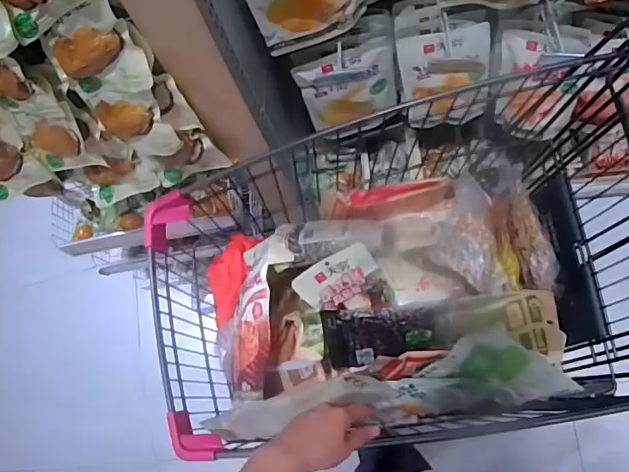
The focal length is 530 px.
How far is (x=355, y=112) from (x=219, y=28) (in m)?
0.420

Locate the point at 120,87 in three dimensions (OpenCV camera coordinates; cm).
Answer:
(-25.0, -18.0, 60.5)

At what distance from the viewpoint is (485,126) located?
1286 mm

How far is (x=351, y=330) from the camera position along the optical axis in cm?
75.5

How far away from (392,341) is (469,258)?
0.561ft

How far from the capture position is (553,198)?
73.5cm

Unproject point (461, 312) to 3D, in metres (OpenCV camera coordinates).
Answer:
(0.204, 0.107, 0.713)

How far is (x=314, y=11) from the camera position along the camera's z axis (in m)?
0.731

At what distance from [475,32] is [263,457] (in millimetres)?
736

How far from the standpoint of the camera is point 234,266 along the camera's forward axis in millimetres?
876

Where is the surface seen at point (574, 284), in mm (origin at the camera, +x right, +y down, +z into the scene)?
(377, 68, 703)

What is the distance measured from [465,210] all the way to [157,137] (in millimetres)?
490

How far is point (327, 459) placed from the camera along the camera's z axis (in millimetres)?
463

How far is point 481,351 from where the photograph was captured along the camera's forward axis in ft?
2.281

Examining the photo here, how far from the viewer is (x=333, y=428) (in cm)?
48.5

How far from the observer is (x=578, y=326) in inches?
27.90
